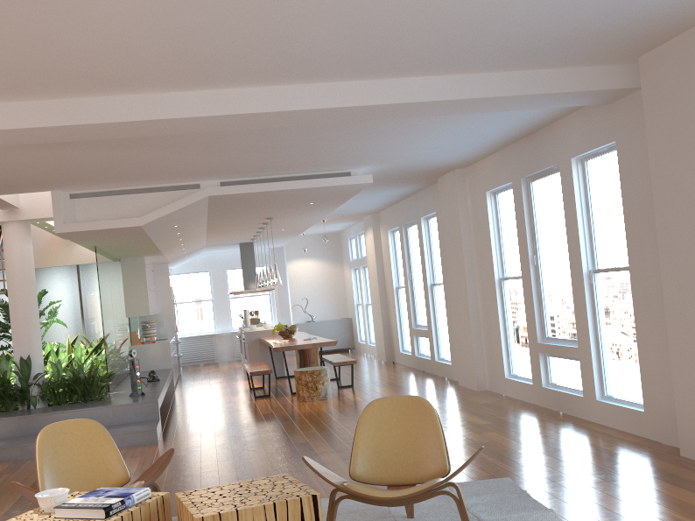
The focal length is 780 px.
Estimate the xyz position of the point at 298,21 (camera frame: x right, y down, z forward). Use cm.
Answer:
(-26, -124, 407)

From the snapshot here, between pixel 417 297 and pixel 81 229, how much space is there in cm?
599

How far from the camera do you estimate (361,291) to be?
1622 cm

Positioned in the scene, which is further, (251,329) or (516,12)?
(251,329)

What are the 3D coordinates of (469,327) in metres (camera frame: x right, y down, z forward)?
(1.49, 0.81, 9.53)

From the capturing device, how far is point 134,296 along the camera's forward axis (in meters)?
12.7

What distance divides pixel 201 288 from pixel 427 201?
27.5 feet

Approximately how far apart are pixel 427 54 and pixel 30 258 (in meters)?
6.03

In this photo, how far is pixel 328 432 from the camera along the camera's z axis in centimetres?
763

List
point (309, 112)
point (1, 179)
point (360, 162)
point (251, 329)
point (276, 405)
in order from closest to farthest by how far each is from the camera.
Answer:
point (309, 112) < point (1, 179) < point (360, 162) < point (276, 405) < point (251, 329)

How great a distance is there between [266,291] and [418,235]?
456 cm

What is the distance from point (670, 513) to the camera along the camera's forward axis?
168 inches

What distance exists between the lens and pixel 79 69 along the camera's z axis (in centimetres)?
443

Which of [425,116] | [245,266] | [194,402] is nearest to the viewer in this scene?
[425,116]

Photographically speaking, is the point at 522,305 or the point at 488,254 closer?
the point at 522,305

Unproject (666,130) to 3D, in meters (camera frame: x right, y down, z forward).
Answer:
(2.14, -0.87, 5.35)

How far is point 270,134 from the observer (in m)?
6.34

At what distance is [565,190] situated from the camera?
708cm

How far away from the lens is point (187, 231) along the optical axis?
430 inches

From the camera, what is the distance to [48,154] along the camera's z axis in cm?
617

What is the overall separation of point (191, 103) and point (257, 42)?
992mm

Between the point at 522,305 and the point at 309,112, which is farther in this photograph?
the point at 522,305

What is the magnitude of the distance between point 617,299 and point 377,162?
2.99m
